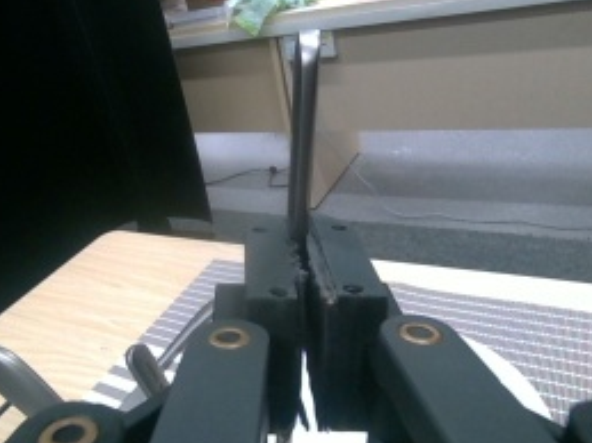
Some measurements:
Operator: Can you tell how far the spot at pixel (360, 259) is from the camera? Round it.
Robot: 9 centimetres
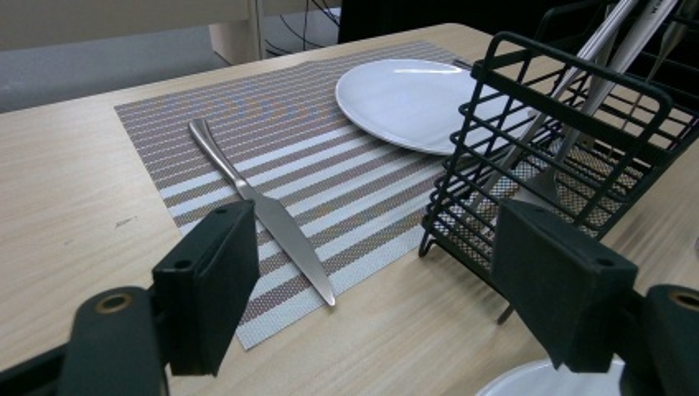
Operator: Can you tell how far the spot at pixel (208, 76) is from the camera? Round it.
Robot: 42 centimetres
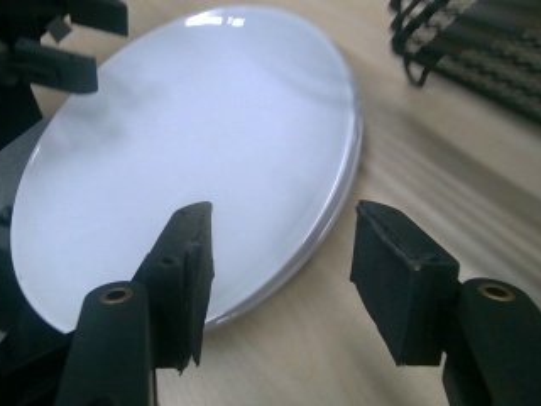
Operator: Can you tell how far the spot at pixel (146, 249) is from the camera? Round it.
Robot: 19 centimetres
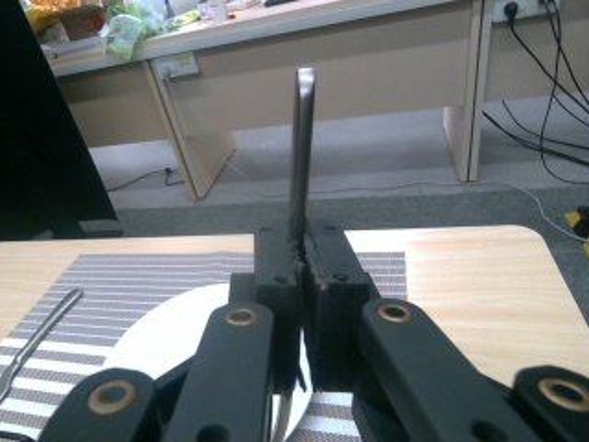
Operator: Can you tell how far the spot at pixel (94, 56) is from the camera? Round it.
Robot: 153 centimetres
